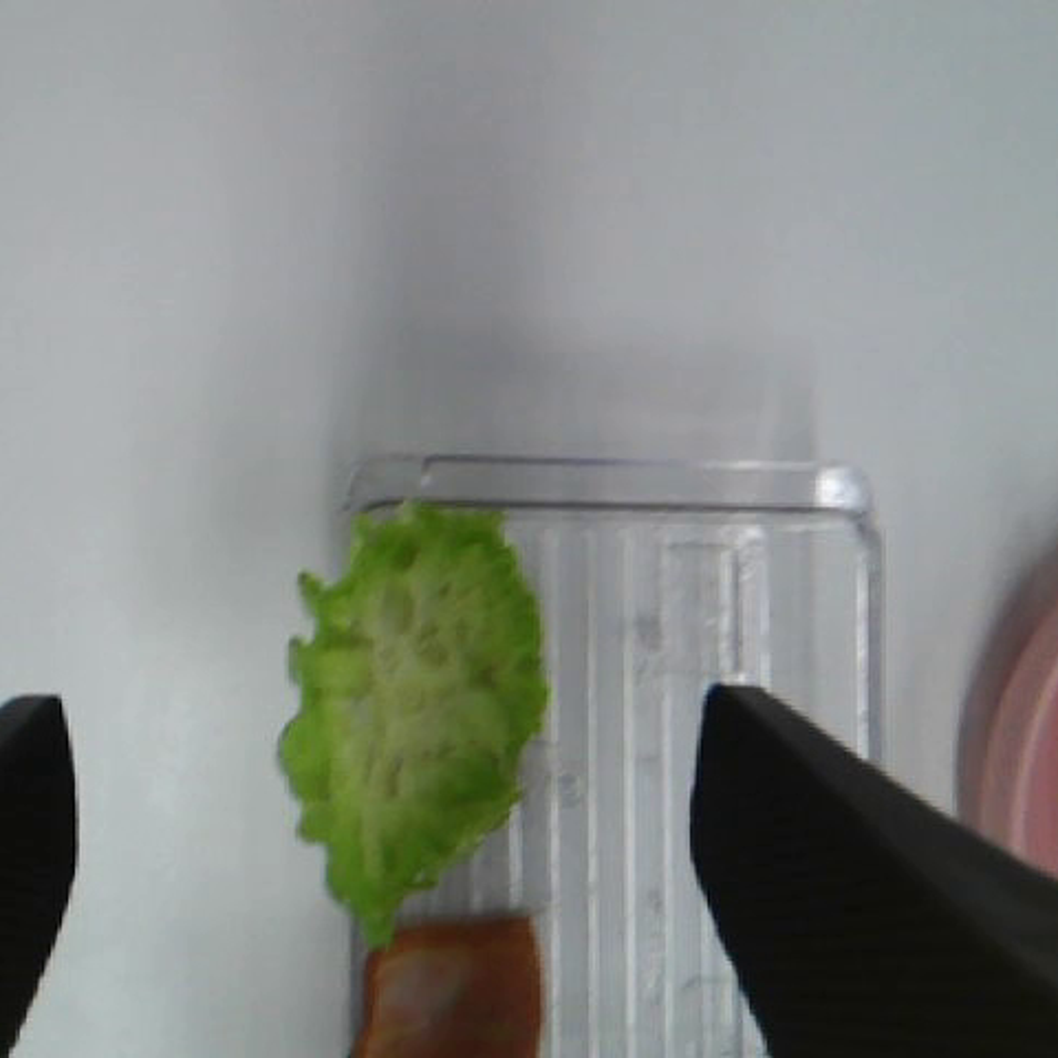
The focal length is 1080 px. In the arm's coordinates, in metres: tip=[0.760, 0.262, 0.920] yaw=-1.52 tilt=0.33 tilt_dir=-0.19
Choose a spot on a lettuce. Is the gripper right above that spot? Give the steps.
Lettuce: at (417, 673)
Spot straight below the gripper: (326, 603)
Offset right in the image ≈ 0.026 m
Offset up in the image ≈ -0.024 m
Image right, in the arm's axes = (cos(yaw), sin(yaw)) = (cos(-1.52), sin(-1.52)) = (0.051, -0.999)
Image up, in the arm's axes = (-sin(yaw), cos(yaw)) = (0.999, 0.051)
Move = offset right · image right + offset up · image up = 0.026 · (0.051, -0.999) + (-0.024) · (0.999, 0.051) = (-0.023, -0.027) m
Goal = tip + move = (0.760, 0.262) + (-0.023, -0.027) = (0.737, 0.235) m
Length of the move = √((-0.023)² + (-0.027)²) = 0.035 m
Lined up (within 0.02 m)? 0.035 ≥ 0.02, so no
